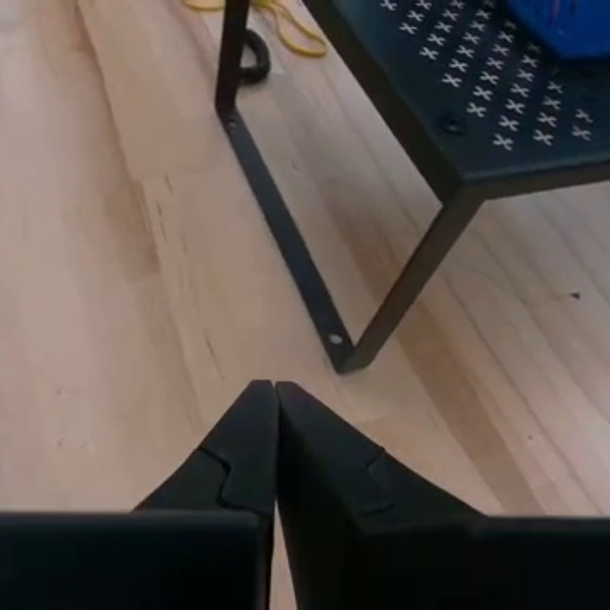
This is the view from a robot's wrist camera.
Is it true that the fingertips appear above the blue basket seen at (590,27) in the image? no
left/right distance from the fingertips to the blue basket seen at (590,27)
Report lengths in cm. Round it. right: 11
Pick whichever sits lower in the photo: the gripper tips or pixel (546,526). pixel (546,526)
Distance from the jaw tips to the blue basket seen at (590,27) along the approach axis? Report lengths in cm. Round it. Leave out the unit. 11
